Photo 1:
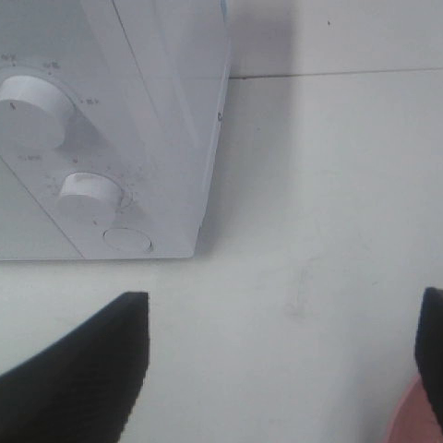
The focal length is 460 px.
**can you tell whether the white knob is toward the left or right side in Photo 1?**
Left

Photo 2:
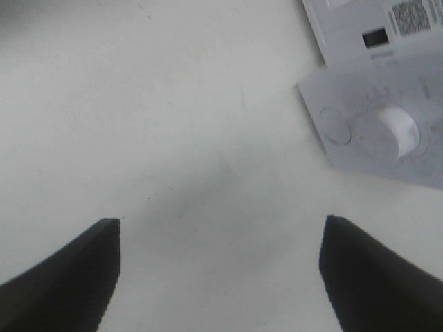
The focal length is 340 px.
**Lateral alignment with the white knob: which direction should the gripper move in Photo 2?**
Right

